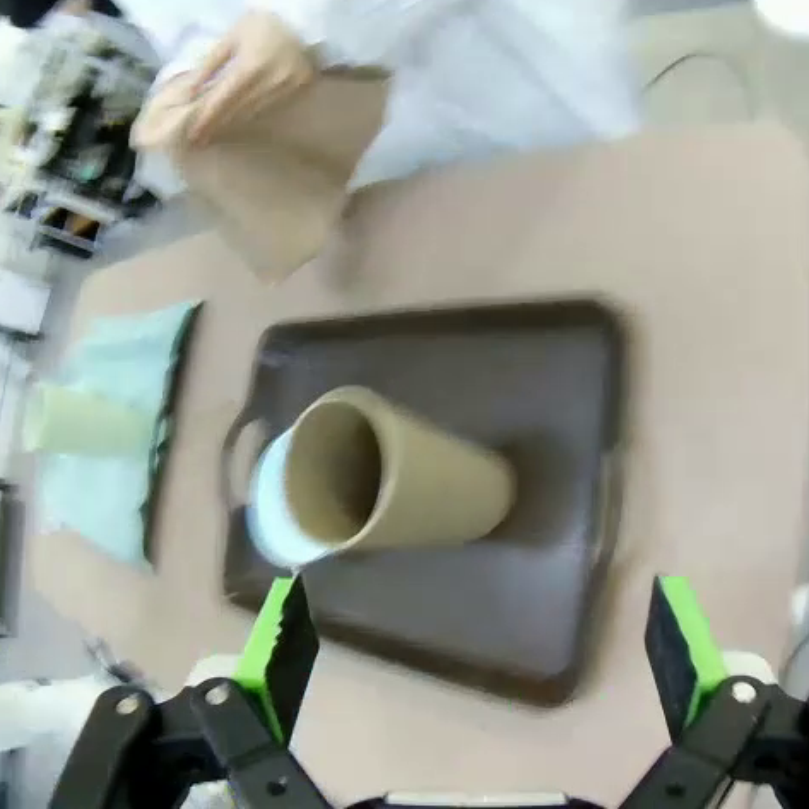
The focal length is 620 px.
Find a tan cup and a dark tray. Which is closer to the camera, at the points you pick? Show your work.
Tan cup: at (404, 500), depth ~ 32.8 cm
Dark tray: at (488, 613), depth ~ 45.2 cm
Depths: 32.8 < 45.2
Closer to the camera: tan cup
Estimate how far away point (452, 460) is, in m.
0.380
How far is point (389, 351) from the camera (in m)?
0.552
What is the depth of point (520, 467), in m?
0.459
